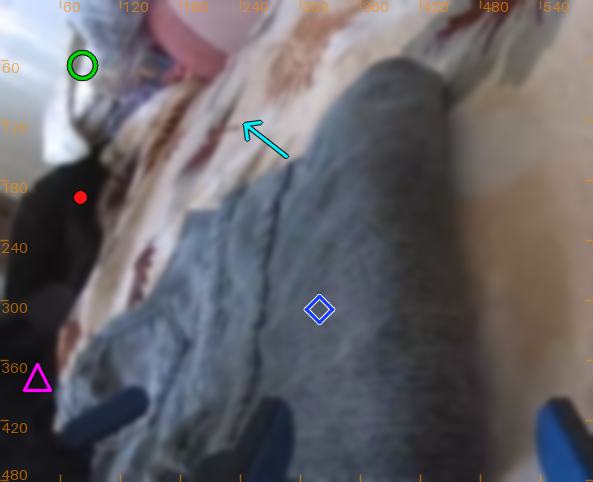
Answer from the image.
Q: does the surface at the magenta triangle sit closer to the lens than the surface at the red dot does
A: yes
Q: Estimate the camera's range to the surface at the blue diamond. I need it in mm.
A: Estimated at 184 mm.
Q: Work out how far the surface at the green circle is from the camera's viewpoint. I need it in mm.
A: About 872 mm.
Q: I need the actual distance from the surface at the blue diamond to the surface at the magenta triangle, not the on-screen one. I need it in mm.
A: Best guess: 674 mm.
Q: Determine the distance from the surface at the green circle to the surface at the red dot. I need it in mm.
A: Estimated: 248 mm.
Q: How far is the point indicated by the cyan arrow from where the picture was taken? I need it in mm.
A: About 476 mm from the camera.
